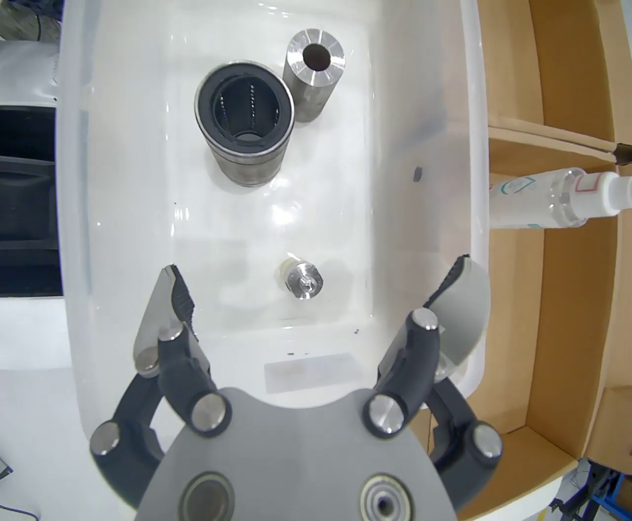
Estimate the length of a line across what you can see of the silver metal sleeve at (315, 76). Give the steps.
True span ≈ 3.6 cm
Edges: (283, 71), (339, 80)
Span in pixels = √((339 - 283)² + (80 - 71)²) = 57 px
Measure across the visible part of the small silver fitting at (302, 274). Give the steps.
True span ≈ 2.4 cm
Edges: (290, 291), (311, 263)
Span in pixels = √((311 - 290)² + (291 - 263)²) = 35 px
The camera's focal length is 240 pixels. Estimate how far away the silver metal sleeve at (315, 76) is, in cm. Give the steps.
Depth = focal length × true span / span in pixels = 240 × 3.6 / 57 = 15.2 cm
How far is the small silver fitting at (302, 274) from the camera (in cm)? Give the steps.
Depth = focal length × true span / span in pixels = 240 × 2.4 / 35 = 16.5 cm
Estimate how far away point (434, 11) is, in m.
0.130
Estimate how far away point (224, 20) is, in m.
0.175
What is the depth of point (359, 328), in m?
0.218
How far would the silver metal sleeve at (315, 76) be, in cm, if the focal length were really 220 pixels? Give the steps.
Depth = focal length × true span / span in pixels = 220 × 3.6 / 57 = 13.9 cm
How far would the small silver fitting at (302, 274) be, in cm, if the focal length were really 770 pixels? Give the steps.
Depth = focal length × true span / span in pixels = 770 × 2.4 / 35 = 52.8 cm
